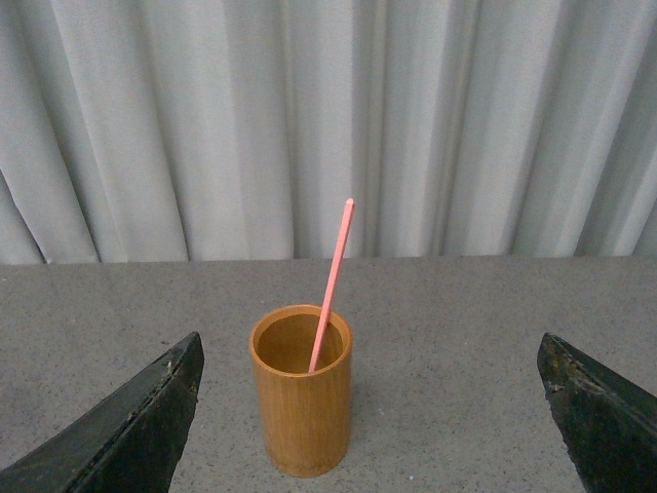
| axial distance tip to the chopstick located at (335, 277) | 20.6cm |
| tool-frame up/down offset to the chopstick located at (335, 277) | 11.9cm down |
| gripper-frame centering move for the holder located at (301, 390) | 2.8cm to the left, then 16.4cm down |
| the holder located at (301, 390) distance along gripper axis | 12.8cm |
